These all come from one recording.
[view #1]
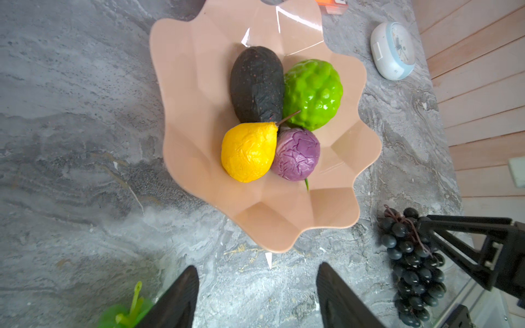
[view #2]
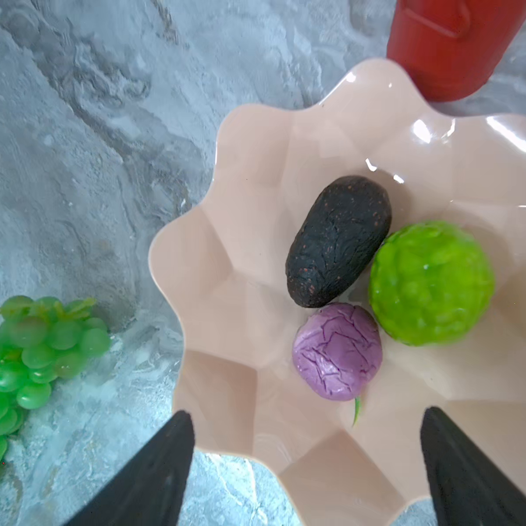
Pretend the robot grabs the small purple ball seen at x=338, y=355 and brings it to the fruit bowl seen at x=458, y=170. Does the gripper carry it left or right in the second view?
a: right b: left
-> a
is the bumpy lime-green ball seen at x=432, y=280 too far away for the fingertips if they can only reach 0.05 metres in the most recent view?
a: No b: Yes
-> b
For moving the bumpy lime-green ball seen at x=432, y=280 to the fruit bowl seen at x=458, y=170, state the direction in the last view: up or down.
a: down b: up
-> b
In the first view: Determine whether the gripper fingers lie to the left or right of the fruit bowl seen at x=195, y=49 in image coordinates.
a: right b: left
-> a
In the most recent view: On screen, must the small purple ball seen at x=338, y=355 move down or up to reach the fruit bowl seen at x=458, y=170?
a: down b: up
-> b
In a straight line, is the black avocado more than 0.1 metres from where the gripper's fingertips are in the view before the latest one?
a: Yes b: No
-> a
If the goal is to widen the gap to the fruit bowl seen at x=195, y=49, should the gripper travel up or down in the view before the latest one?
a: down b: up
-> a
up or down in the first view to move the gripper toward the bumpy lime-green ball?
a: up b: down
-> a
